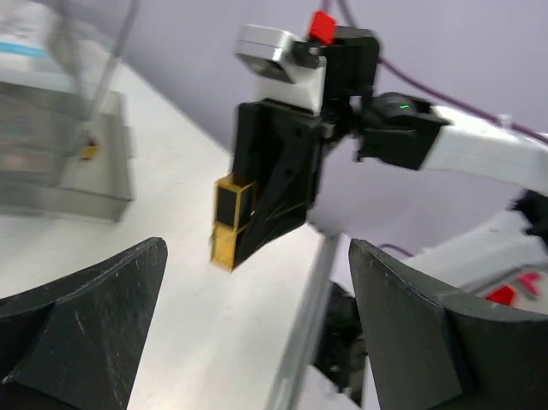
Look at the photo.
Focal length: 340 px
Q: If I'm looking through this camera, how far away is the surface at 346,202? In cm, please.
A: That's 80.4 cm.
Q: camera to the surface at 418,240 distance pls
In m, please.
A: About 0.795 m from the camera.
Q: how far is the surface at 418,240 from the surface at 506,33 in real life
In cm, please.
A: 43.7 cm
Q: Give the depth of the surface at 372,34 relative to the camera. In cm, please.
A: 30.3 cm from the camera.
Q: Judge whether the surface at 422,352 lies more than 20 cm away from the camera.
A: no
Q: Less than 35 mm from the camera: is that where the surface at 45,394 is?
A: no
